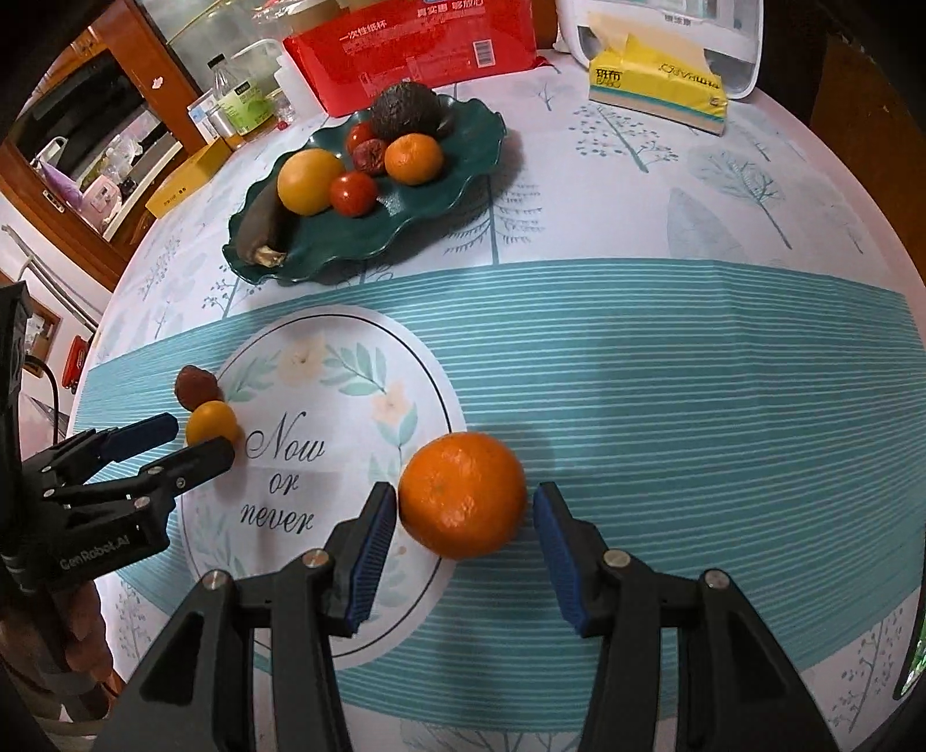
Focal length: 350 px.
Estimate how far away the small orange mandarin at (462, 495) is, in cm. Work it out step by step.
Actual size ≈ 4.2 cm
Edges: (456, 433), (468, 558)
Size in the image = √((468 - 456)² + (558 - 433)²) = 126 px
Depth = focal length × actual size / size in the image = 350 × 4.2 / 126 = 11.7 cm
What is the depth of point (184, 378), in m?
0.171
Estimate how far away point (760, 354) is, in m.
0.131
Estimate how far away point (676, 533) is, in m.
0.116
